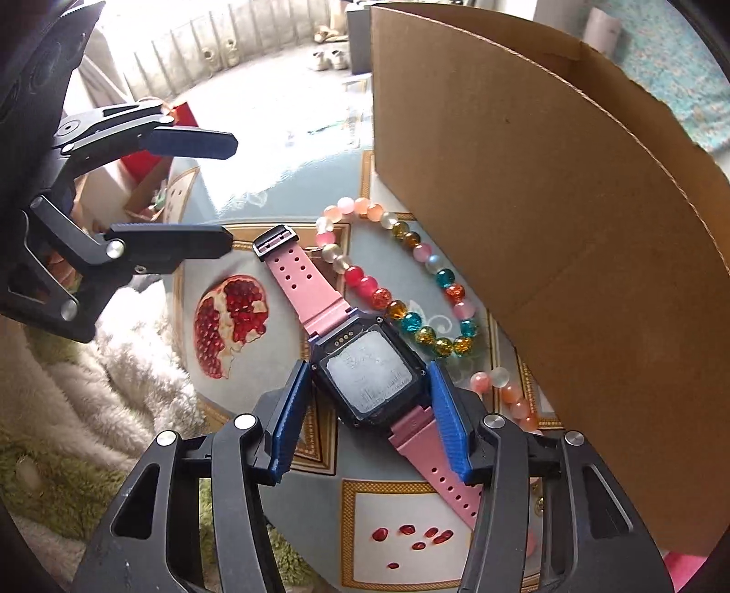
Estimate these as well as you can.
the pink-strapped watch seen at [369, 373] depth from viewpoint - 11 centimeters
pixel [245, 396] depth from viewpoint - 12 centimeters
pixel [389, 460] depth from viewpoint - 11 centimeters
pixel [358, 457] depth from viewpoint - 11 centimeters
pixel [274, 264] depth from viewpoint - 14 centimeters
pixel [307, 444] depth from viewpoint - 11 centimeters
